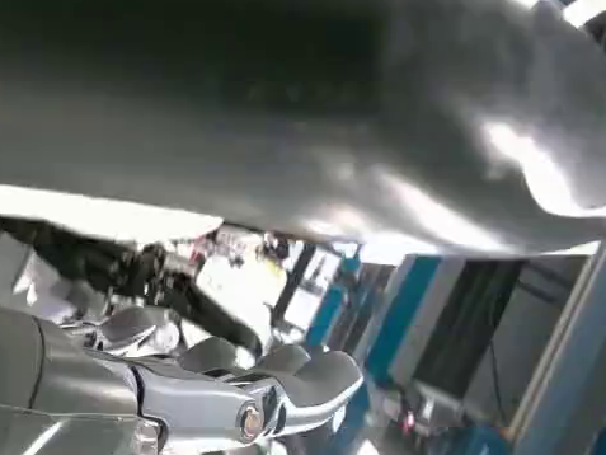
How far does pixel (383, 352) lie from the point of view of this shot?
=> Depth: 4.26 meters.
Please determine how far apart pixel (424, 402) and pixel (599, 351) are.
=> The distance is about 0.78 meters.
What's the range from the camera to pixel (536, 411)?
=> I'd say 2.40 meters.
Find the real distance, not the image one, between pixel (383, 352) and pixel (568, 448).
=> I'd say 1.91 meters.
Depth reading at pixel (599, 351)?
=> Depth: 2.48 meters.
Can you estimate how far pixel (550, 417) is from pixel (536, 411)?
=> My estimate is 0.06 meters.
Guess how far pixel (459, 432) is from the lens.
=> It's 2.26 meters away.
